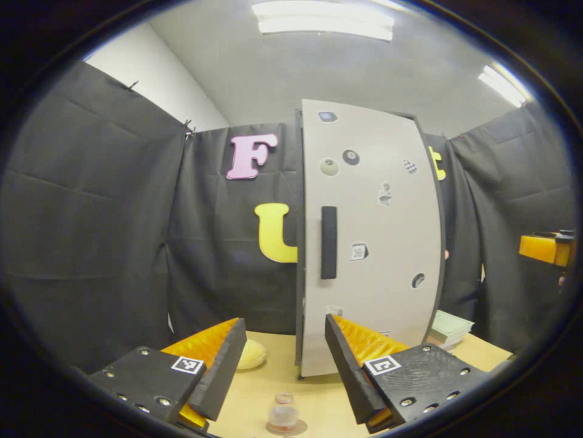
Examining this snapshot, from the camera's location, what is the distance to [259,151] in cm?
104.8

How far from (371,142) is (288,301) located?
775 millimetres

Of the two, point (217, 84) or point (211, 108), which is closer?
point (217, 84)

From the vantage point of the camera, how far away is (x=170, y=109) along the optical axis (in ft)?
3.94

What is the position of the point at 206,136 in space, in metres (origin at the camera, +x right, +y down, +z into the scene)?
(-0.564, -0.632, 1.108)

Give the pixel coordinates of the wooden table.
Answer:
[317,390]

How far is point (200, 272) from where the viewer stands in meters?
0.86

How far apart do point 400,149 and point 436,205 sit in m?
0.19

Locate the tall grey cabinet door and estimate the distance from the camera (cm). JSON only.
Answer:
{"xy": [371, 243], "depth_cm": 39.1}

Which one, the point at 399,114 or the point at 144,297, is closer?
the point at 399,114

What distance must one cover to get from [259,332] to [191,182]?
98.8cm

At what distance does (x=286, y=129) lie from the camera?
109.7 centimetres

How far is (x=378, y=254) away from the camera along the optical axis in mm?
386

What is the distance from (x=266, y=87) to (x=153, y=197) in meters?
1.97

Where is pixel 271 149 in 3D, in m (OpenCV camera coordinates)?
(-0.112, -0.460, 1.059)

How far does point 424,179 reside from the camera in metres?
0.40

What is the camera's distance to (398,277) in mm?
373

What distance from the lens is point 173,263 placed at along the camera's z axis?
85.6cm

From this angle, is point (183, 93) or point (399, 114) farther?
point (183, 93)

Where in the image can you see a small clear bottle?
[283, 415]
